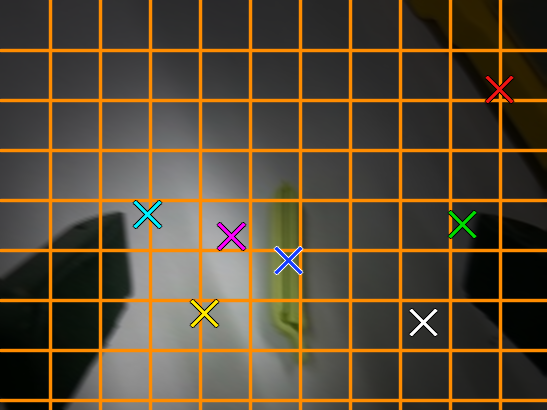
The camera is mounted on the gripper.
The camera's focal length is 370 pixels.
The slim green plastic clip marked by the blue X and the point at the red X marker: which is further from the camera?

the point at the red X marker

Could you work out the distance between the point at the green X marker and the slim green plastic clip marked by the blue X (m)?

about 0.09 m

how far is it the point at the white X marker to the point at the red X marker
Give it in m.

about 0.12 m

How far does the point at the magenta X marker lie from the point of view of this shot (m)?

about 0.15 m

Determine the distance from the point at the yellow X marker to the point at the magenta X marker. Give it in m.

about 0.03 m

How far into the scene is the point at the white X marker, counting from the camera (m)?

about 0.15 m

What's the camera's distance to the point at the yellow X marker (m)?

about 0.14 m

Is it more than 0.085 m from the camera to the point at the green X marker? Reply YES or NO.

YES

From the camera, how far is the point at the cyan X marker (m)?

about 0.15 m

